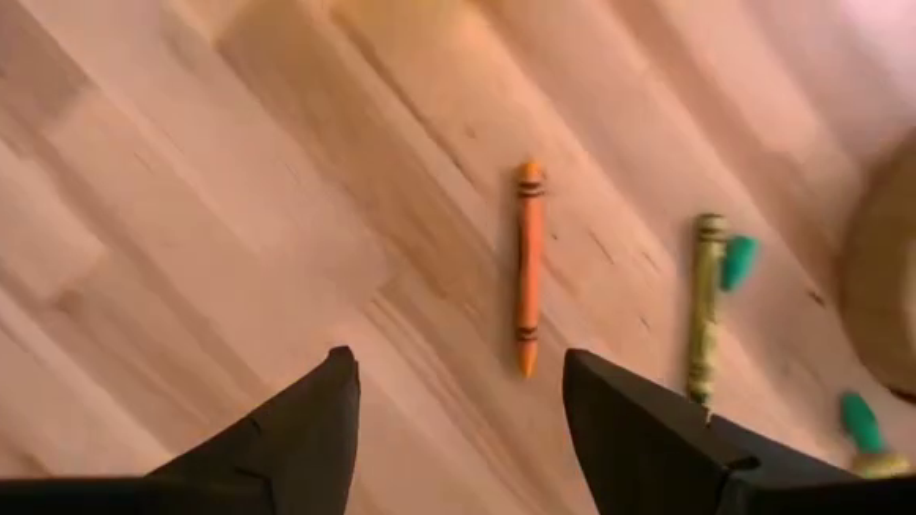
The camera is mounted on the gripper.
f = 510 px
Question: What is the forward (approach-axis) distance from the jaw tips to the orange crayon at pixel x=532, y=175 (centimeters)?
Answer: The gripper's remaining advance to be level with the orange crayon at pixel x=532, y=175 is 11.8 cm.

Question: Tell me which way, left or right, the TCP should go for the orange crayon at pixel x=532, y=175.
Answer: To grasp the orange crayon at pixel x=532, y=175, the jaws have to slide right.

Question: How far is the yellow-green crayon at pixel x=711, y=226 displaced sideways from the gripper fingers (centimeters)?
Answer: The side-to-side move that centers the gripper on the yellow-green crayon at pixel x=711, y=226 is 11.5 cm right.

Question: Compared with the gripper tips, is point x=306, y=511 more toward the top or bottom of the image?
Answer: Point x=306, y=511 is closer to the bottom edge than the gripper tips.

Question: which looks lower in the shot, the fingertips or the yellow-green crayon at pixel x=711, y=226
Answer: The fingertips are lower in the shot.

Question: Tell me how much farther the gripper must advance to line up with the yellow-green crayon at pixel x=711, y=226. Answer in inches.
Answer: The axial distance from the jaws to the yellow-green crayon at pixel x=711, y=226 is 4.7 in.

